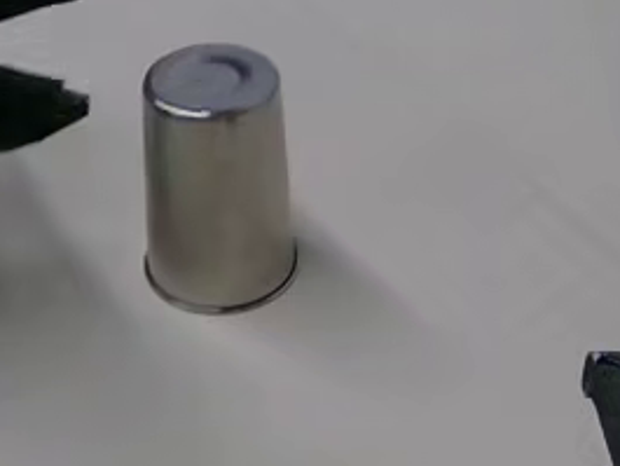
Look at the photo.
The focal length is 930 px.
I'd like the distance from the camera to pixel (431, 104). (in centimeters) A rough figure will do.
Its depth is about 43 cm.

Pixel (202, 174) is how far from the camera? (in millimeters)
About 301 mm from the camera.

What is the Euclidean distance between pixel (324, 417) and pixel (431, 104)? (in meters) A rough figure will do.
0.18 m

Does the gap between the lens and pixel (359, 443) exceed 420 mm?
No.

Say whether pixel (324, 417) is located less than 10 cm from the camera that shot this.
No.

